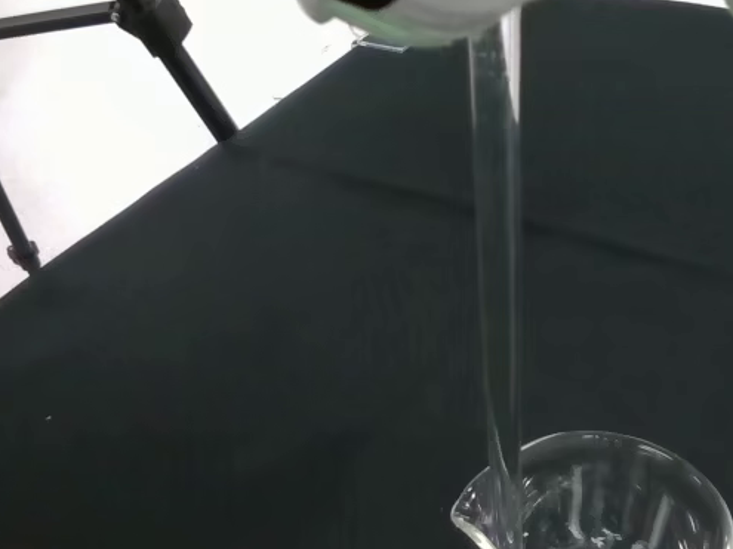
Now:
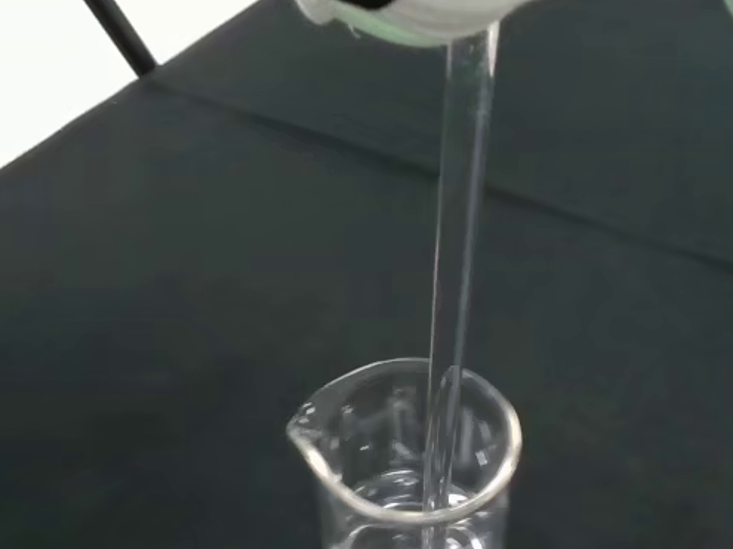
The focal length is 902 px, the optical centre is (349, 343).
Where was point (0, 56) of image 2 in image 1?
[53, 133]
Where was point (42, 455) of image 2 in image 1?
[143, 541]
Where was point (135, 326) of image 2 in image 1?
[234, 398]
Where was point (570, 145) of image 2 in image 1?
[683, 199]
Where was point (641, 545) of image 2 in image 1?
out of view
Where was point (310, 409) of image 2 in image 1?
[472, 493]
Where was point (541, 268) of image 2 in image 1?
[670, 329]
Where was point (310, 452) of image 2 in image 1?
[479, 540]
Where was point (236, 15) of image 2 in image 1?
[313, 78]
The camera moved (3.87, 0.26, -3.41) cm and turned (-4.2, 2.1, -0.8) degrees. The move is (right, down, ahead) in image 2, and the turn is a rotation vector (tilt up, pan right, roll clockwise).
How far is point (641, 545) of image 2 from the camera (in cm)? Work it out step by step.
In image 1: out of view, so can't triangulate
Depth ≈ 36.4 cm
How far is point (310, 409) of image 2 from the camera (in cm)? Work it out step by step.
In image 1: (472, 493)
Lens distortion: small
With the camera's turn undone = (472, 493) rotated by (4.2, -2.1, 0.8) degrees = (436, 427)
Parallax in x = 436 − 310 = 126 px
Pixels from centre = 436 − 349 = 87 px
Depth = (focal length × move right − pixels from centre × move ahead) / parallax = (902 × 3.87 − 87 × (-3.41)) / 126 = (3490.74 − (-296.67)) / 126 = 3787.41 / 126 = 30.1 cm
